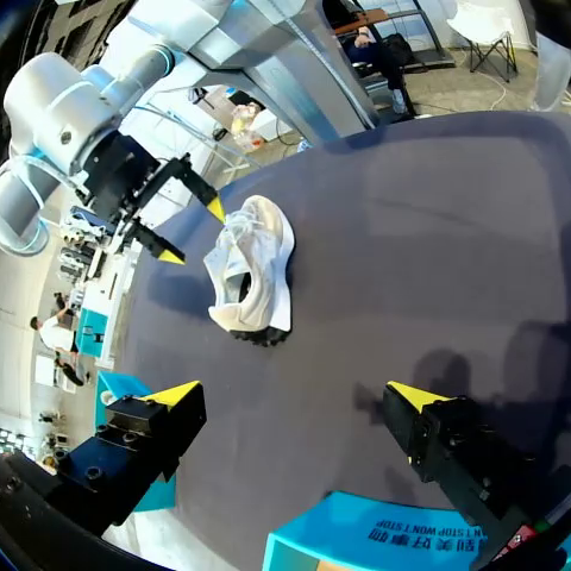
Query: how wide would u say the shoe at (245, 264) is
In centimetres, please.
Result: 13.5 cm
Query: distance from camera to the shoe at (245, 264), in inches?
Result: 14.9 in
